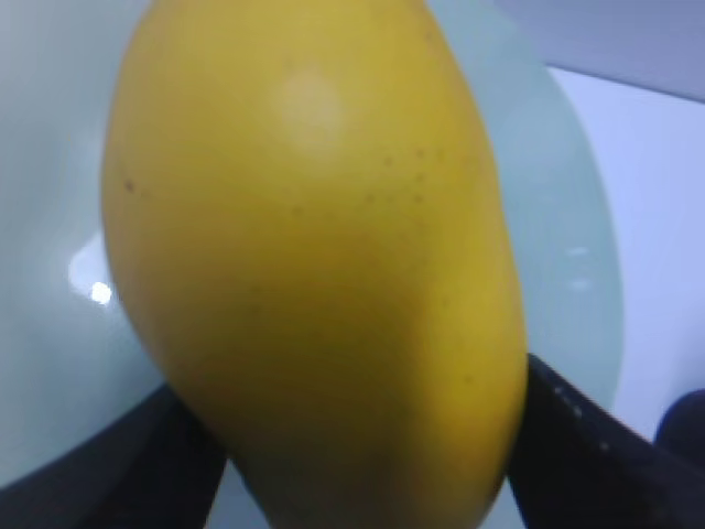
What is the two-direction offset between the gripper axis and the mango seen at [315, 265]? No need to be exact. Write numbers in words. Left by one centimetre; up by five centimetres.
